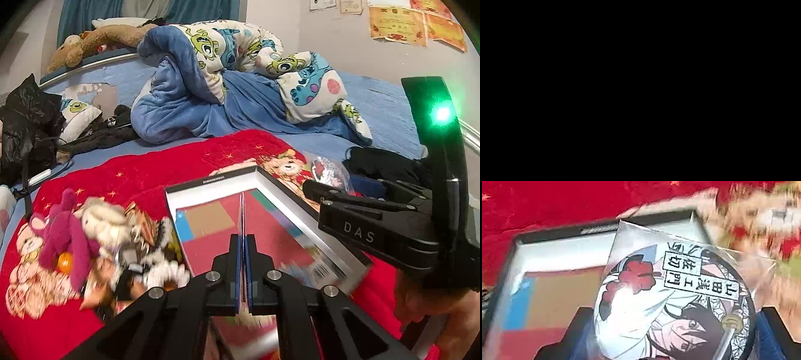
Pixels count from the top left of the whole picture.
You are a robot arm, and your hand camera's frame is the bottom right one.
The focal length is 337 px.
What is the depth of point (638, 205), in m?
0.471
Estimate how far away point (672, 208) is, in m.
0.451
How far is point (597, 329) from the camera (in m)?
0.106
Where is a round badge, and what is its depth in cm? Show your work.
Position in the image: (673, 322)
Edges: (597, 295), (752, 343)
Span in pixels = sqrt((752 - 597)^2 + (343 - 295)^2) = 162 px
True span: about 5.5 cm
Distance = focal length * true span / span in pixels = 337 * 5.5 / 162 = 11.4 cm
